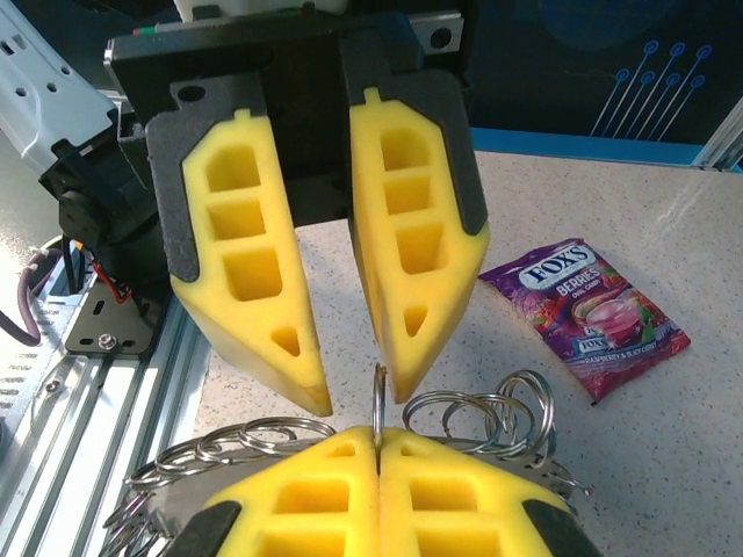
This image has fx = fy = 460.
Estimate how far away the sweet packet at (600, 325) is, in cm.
45.2
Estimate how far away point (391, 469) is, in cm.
7.2
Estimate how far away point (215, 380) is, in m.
0.38
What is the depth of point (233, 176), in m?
0.10
